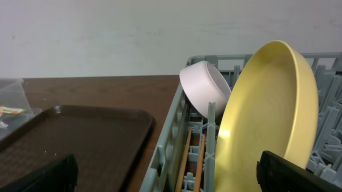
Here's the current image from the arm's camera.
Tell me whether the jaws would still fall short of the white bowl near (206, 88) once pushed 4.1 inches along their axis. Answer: Yep
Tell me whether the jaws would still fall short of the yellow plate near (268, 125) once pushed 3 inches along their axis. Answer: Yep
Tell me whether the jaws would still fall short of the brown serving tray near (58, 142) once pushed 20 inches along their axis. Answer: Nope
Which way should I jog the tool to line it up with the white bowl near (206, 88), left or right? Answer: right
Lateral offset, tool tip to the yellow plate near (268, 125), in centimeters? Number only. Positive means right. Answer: +11.3
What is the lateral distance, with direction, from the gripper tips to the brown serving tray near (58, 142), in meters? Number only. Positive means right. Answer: -0.221
